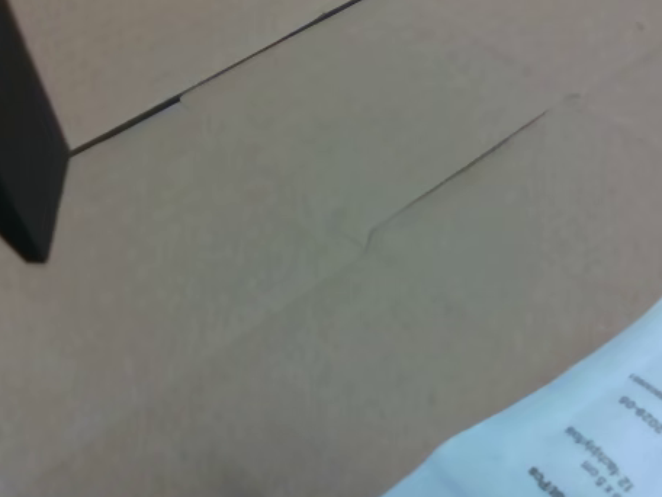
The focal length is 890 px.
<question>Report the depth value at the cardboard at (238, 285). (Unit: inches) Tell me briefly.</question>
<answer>Seen from the camera, the cardboard at (238, 285) lies at a depth of 7.7 in.</answer>
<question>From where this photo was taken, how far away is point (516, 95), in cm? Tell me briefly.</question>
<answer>The camera sees point (516, 95) at a depth of 23.7 cm.</answer>
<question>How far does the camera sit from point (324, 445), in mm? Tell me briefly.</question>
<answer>From where the picture was taken, point (324, 445) is about 169 mm away.</answer>
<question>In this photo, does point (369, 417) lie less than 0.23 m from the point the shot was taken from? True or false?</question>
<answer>True</answer>
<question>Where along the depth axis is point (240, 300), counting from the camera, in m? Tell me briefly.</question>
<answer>Point (240, 300) lies at roughly 0.192 m from the camera.</answer>
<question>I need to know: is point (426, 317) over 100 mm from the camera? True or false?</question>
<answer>True</answer>
